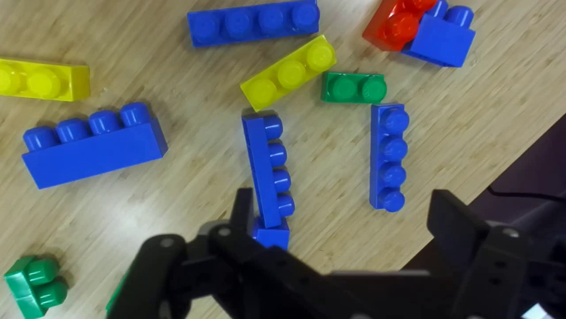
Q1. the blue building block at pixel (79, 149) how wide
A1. 5.4 centimeters

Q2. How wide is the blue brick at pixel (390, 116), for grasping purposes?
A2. 3.7 centimeters

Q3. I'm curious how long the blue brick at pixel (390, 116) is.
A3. 12.0 centimeters

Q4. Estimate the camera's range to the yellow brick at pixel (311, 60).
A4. 28.5 centimeters

